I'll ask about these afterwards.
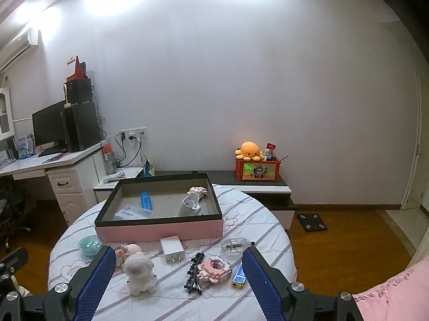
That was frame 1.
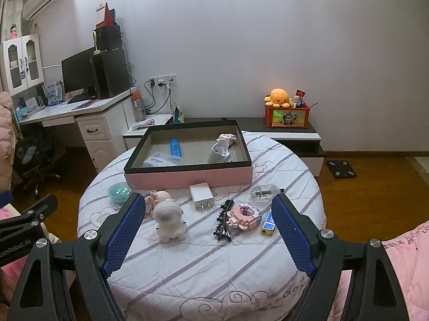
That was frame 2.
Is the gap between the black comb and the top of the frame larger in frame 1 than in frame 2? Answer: yes
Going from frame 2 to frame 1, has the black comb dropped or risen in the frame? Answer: dropped
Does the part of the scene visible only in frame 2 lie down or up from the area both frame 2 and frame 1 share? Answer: down
